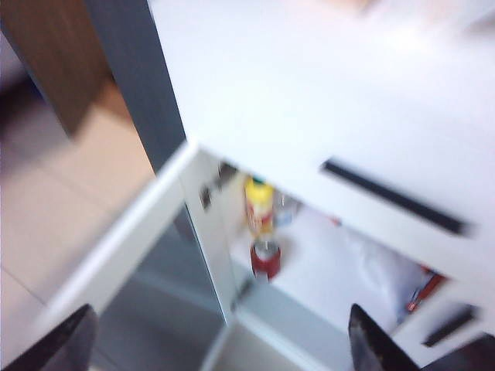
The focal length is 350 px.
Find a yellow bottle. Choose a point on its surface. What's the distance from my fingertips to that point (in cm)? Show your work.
Where the fingertips would meet: at (219, 321), depth ≈ 9.6 cm
Yellow bottle: at (253, 205), depth ≈ 75.7 cm
Ahead = object depth − fingertip depth = 75.7 − 9.6 = 66.1 cm
Right of the fingertips ≈ 1.2 cm
Down from the fingertips ≈ 0.8 cm
Straight-line distance = √(ahead² + right² + down²) = √(66.1² + 1.2² + 0.8²) = 66.1 cm
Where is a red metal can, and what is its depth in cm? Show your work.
Pixel: (265, 250)
Opposite edges: (265, 237), (265, 276)
Size in the image = 276 − 237 = 39 px
Actual size ≈ 9.0 cm
Depth = focal length × actual size / size in the image = 350 × 9.0 / 39 = 80.8 cm
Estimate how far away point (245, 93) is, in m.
0.355
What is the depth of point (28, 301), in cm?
134.6
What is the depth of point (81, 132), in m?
1.914
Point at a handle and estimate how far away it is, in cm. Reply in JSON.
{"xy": [425, 212], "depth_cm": 33.1}
